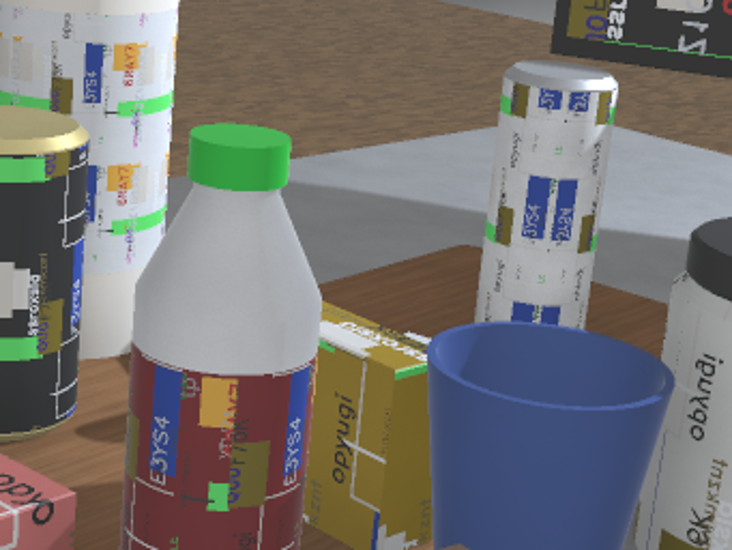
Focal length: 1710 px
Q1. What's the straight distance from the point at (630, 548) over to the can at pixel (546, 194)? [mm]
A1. about 212 millimetres

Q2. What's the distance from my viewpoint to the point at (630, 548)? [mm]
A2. about 635 millimetres

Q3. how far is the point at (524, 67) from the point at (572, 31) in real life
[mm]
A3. about 244 millimetres

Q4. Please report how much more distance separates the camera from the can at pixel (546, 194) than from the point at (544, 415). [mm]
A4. about 274 millimetres

